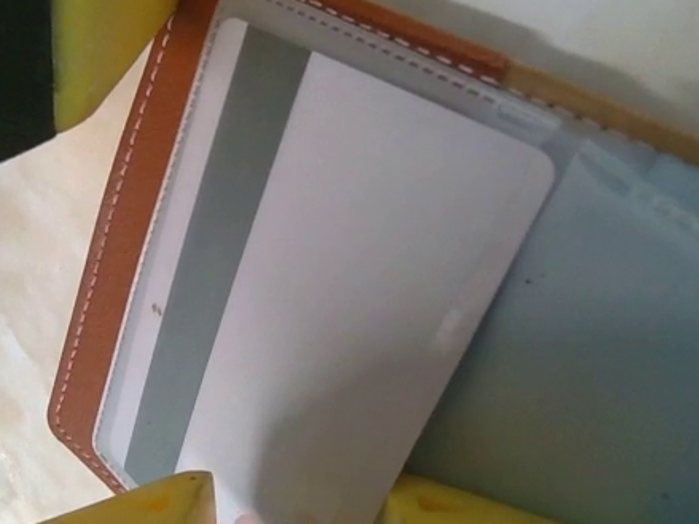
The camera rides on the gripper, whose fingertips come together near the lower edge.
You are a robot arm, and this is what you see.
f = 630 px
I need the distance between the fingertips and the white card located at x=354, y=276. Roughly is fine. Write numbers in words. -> Thirty-five millimetres
